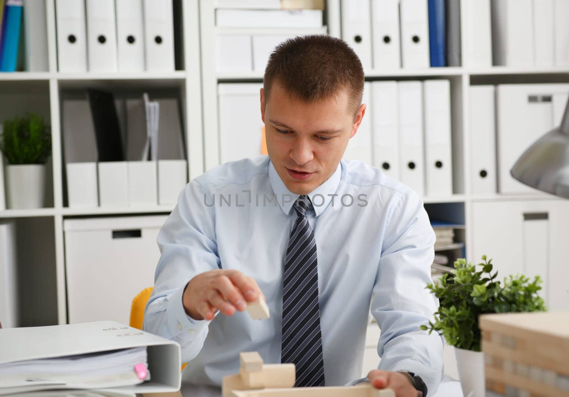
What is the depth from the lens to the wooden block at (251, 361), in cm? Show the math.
Edge pixels: (239, 361), (263, 361)
Actual span across the line of sight ≈ 3.2 cm
Apparent span = 263 − 239 = 24 px
Focal length ≈ 1240 px
Depth = focal length × actual span / apparent span = 1240 × 3.2 / 24 = 165.3 cm
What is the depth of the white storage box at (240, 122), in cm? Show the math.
Edge pixels: (239, 83), (241, 158)
Actual span across the line of sight ≈ 18.8 cm
Apparent span = √((241 − 239)² + (158 − 83)²) = 75 px
Depth = focal length × actual span / apparent span = 1240 × 18.8 / 75 = 310.8 cm
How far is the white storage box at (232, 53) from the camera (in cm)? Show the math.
Edge pixels: (234, 34), (234, 71)
Actual span across the line of sight ≈ 9.3 cm
Apparent span = 71 − 34 = 37 px
Depth = focal length × actual span / apparent span = 1240 × 9.3 / 37 = 311.7 cm
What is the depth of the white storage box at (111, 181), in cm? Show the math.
Edge pixels: (113, 162), (113, 206)
Actual span across the line of sight ≈ 11.0 cm
Apparent span = 206 − 162 = 44 px
Depth = focal length × actual span / apparent span = 1240 × 11.0 / 44 = 310.0 cm
